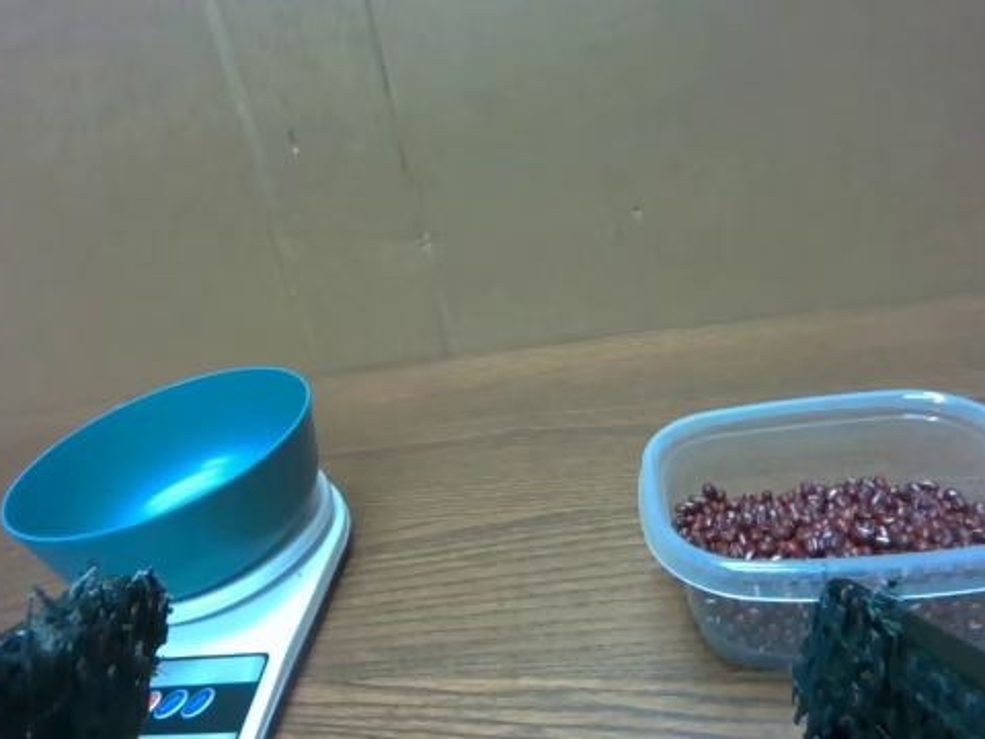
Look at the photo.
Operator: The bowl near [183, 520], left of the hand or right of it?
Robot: Left
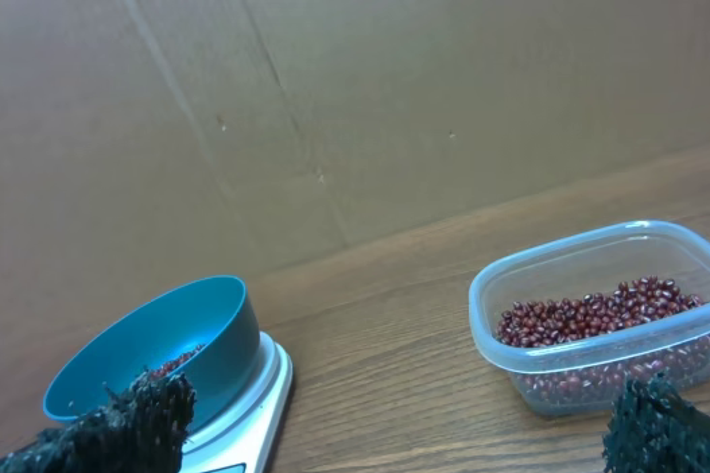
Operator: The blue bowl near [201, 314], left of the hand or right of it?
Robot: Left
